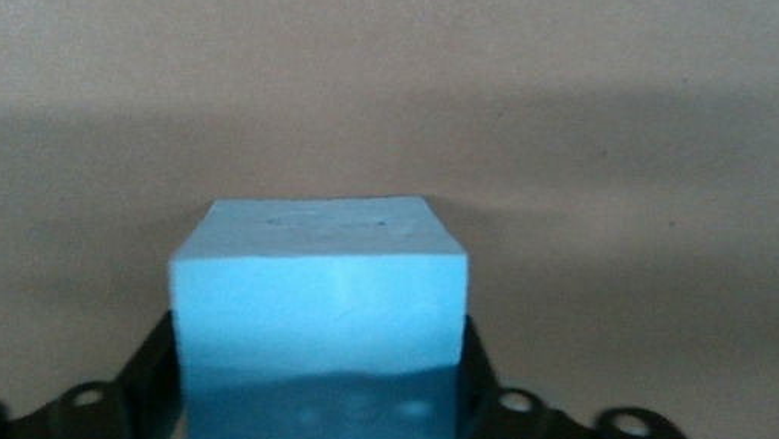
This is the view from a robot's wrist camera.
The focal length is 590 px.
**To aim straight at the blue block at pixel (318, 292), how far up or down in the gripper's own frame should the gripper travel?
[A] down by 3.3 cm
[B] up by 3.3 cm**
B

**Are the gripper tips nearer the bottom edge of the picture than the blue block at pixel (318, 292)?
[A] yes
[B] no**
A

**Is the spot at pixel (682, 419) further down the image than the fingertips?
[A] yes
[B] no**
A

